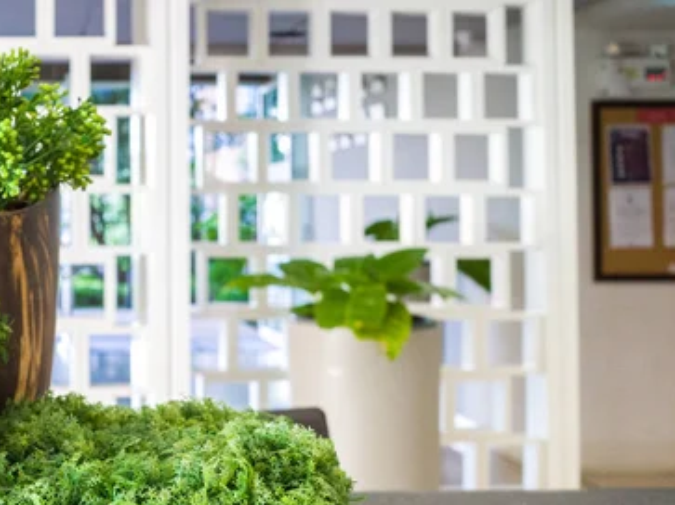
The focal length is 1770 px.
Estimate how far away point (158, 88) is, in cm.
355.7
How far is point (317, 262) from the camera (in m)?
3.930
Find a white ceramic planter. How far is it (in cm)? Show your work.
Location: (374, 403)
Edges: (307, 322), (439, 485)
Size in the image = √((439 - 307)² + (485 - 322)²) = 210 px
Physical size ≈ 45.7 cm
Depth = focal length · physical size / size in the image = 1770 · 45.7 / 210 = 385.2 cm
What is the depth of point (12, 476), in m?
1.028
